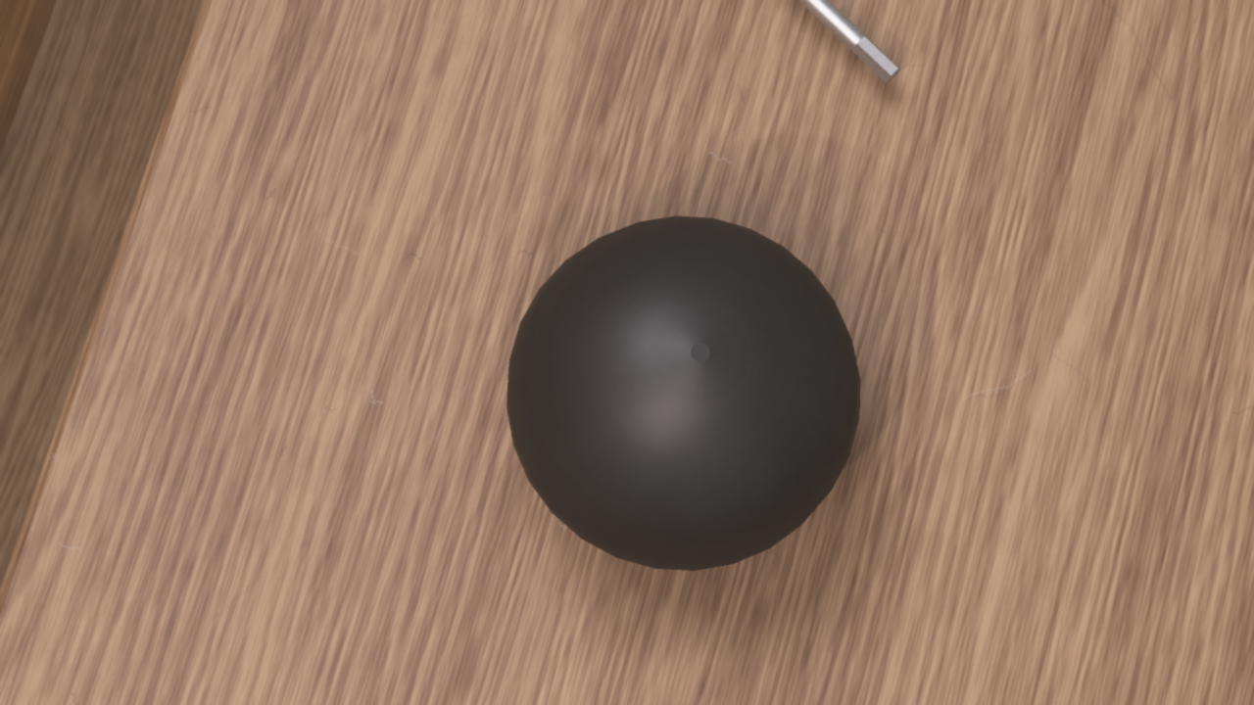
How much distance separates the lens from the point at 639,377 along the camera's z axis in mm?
437

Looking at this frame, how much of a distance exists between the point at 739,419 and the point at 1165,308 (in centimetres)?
12.2

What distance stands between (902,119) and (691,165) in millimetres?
46

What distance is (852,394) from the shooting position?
457mm

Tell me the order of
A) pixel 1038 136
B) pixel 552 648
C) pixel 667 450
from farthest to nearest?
pixel 1038 136 > pixel 552 648 > pixel 667 450

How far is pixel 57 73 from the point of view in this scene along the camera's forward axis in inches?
48.83

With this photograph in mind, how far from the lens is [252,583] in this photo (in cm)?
48.9

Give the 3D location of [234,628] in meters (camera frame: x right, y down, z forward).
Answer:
(-0.077, 0.054, 0.487)

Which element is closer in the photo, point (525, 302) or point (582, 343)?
point (582, 343)

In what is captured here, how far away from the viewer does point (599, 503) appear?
447 mm

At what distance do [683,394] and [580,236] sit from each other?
0.082 meters

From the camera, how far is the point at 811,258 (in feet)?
1.680

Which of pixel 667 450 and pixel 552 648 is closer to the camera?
pixel 667 450

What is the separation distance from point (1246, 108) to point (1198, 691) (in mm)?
124

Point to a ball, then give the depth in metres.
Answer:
(683, 393), 0.436 metres

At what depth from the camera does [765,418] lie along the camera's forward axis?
1.441 ft

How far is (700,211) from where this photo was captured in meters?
0.513

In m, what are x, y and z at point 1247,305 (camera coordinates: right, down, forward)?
(0.129, -0.010, 0.516)
